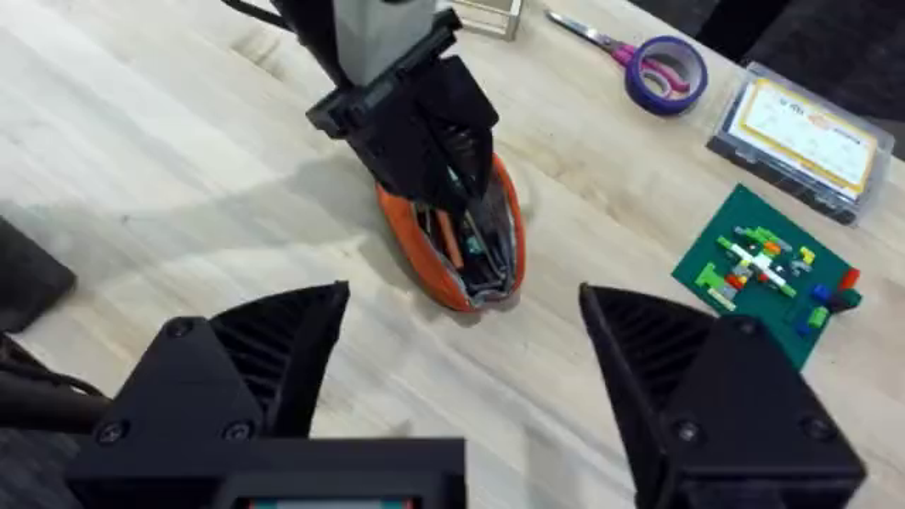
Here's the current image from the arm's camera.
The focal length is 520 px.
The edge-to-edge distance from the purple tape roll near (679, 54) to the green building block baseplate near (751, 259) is 11.0 centimeters.
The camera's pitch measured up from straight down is 22 degrees.
